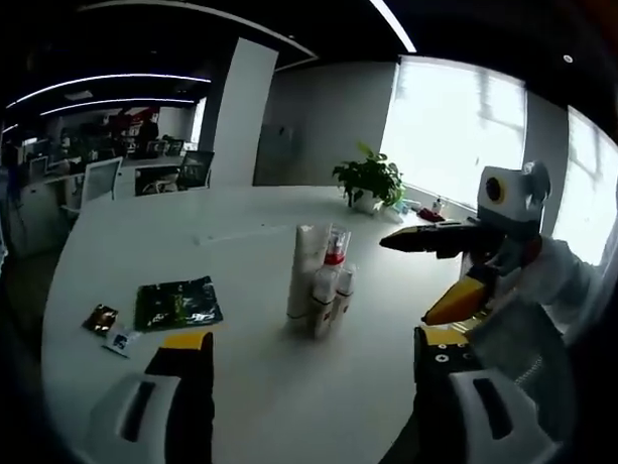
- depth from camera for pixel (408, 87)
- 2.02 m.
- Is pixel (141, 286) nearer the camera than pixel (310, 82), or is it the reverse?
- Pixel (141, 286).
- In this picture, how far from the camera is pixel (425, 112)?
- 1.98 m.
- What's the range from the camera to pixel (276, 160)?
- 3.51 m.
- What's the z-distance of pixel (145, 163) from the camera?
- 1.77 m.
